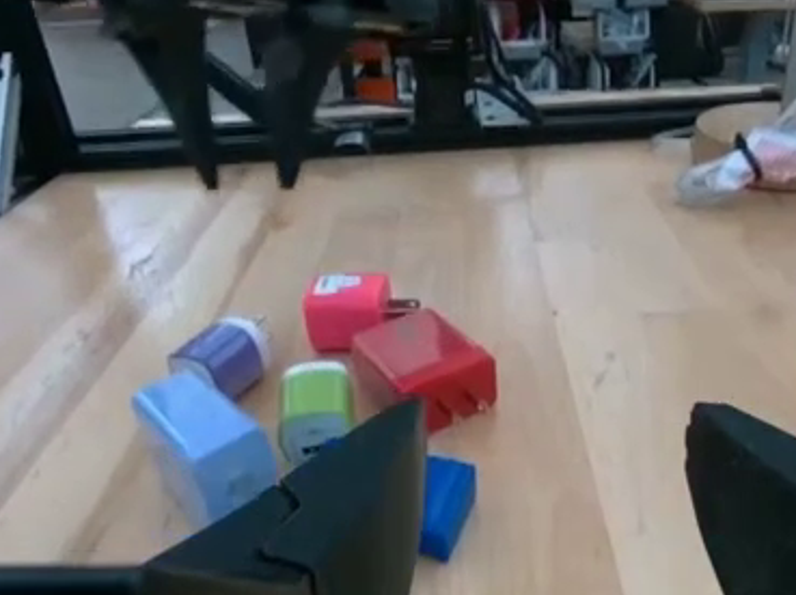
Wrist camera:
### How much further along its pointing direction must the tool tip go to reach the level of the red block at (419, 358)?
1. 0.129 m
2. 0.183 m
2.

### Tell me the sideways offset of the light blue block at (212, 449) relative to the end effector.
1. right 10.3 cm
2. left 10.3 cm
2.

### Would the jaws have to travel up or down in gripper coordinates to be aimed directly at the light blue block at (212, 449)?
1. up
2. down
2.

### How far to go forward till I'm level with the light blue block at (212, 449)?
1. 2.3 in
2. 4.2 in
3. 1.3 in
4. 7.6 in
2.

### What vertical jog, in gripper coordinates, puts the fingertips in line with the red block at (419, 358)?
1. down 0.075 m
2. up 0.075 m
1.

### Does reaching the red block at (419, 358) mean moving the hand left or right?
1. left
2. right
1.

